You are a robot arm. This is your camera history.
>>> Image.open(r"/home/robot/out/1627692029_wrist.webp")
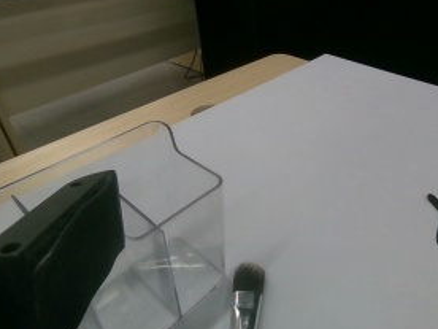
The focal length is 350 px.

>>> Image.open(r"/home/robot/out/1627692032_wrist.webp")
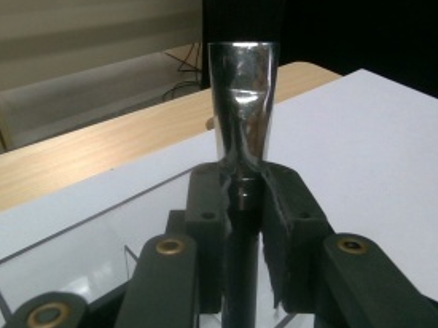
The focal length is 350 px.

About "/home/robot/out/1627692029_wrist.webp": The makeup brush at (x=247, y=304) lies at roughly 21.5 centimetres from the camera.
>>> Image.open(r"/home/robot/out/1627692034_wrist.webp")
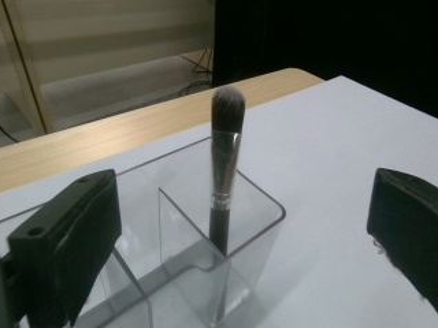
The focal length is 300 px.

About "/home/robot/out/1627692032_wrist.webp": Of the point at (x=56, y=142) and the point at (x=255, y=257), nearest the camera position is the point at (x=255, y=257).
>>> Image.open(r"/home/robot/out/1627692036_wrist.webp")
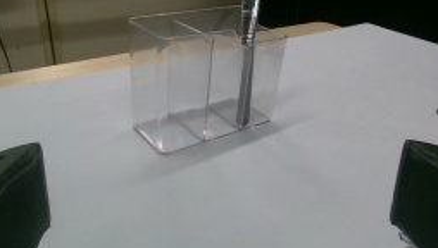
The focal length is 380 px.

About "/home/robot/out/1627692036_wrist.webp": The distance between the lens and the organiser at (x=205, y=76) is 29.6 centimetres.
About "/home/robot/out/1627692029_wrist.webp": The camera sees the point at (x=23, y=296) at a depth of 5.9 centimetres.
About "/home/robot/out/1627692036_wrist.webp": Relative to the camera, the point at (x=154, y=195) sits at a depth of 26.7 centimetres.
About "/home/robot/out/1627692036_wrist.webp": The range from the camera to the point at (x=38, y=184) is 8.0 centimetres.
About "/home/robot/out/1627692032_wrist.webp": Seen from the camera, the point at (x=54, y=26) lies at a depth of 122.3 centimetres.
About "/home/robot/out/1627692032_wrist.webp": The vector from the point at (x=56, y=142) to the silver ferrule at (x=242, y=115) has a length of 30.6 centimetres.
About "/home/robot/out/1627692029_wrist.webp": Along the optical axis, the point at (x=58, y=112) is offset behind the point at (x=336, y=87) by 120.0 centimetres.
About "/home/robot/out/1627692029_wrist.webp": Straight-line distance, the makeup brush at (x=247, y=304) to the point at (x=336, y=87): 34.7 centimetres.
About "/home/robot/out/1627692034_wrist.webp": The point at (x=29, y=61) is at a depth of 115.3 centimetres.
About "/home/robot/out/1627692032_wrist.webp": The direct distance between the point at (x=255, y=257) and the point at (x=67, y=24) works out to 139.9 centimetres.
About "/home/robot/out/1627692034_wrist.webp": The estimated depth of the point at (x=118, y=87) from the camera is 170.0 centimetres.
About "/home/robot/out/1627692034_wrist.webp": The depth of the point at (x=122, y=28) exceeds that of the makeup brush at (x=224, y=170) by 117.9 centimetres.
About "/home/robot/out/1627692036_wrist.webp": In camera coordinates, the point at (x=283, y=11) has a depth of 157.0 centimetres.
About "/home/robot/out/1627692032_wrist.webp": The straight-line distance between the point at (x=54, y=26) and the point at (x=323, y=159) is 123.4 centimetres.
